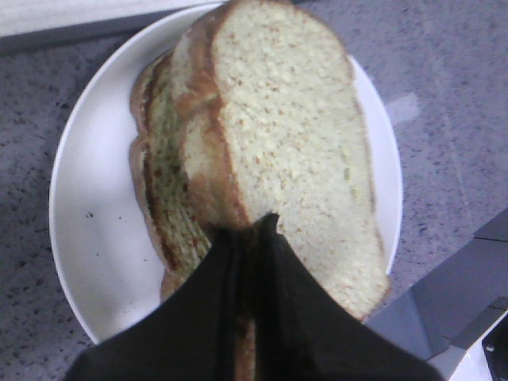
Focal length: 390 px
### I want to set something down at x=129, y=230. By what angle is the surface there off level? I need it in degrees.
1°

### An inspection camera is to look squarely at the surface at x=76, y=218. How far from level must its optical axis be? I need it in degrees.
39°

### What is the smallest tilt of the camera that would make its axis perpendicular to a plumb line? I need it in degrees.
61°

